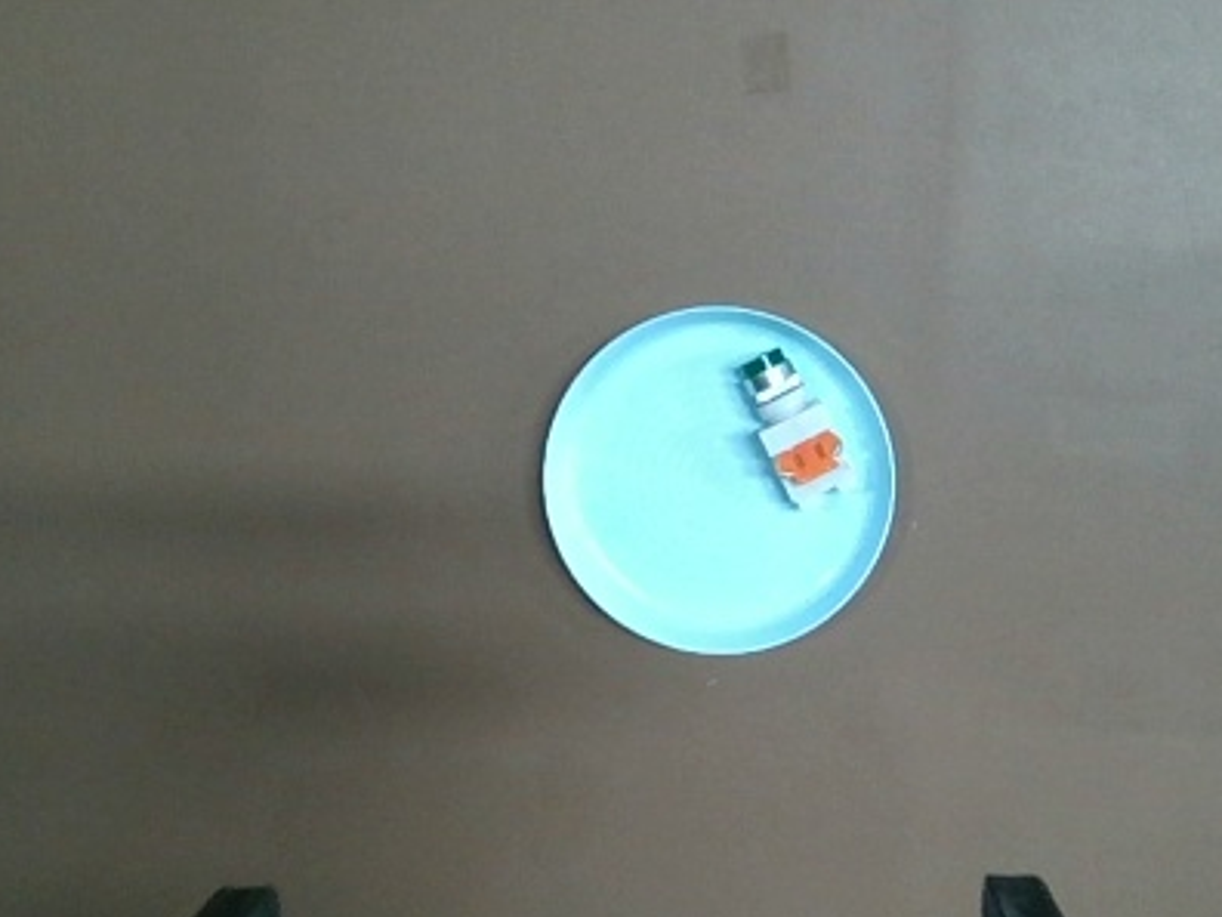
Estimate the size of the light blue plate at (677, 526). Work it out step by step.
Physical size ≈ 18.3 cm
Edge pixels: (544, 480), (893, 480)
Size in pixels = 893 − 544 = 349 px
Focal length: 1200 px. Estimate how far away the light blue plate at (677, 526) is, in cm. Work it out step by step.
Distance from the camera = focal length × physical size ÷ size in pixels = 1200 × 18.3 ÷ 349 = 62.9 cm
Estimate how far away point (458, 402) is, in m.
0.638
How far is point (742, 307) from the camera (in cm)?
61.6
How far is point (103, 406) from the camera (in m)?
0.650
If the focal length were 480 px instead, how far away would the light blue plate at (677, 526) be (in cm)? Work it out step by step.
Distance from the camera = focal length × physical size ÷ size in pixels = 480 × 18.3 ÷ 349 = 25.2 cm
